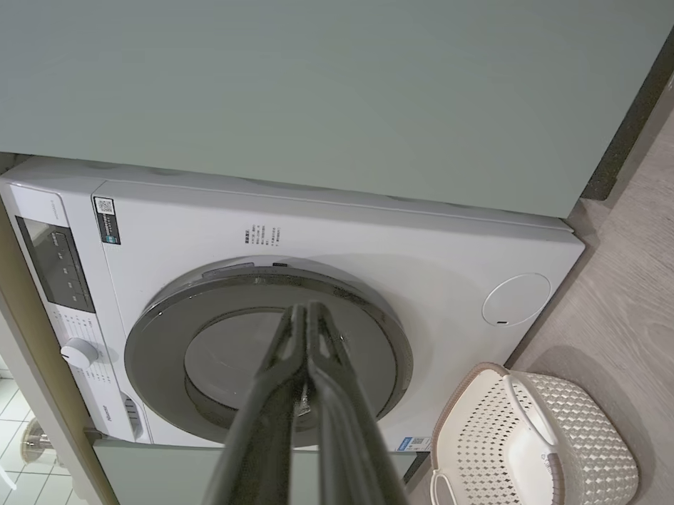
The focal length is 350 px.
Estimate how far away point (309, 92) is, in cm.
37.3
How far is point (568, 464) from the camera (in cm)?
38.0
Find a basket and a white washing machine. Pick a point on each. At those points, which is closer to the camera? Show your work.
Basket: pixel (530, 455), depth ≈ 59.5 cm
White washing machine: pixel (176, 255), depth ≈ 47.3 cm
Comparison: 47.3 < 59.5
Closer: white washing machine
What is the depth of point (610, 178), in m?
0.479
